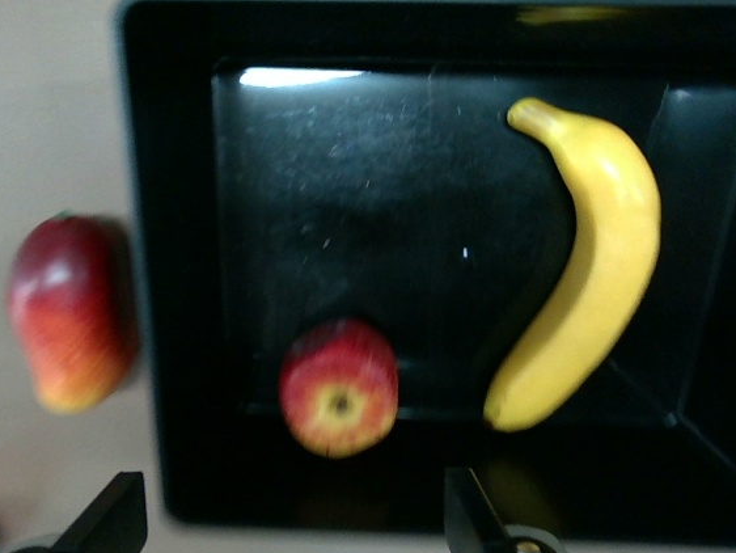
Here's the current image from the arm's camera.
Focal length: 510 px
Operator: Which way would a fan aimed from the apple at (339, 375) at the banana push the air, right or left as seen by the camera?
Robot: right
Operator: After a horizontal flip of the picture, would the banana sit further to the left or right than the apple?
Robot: left
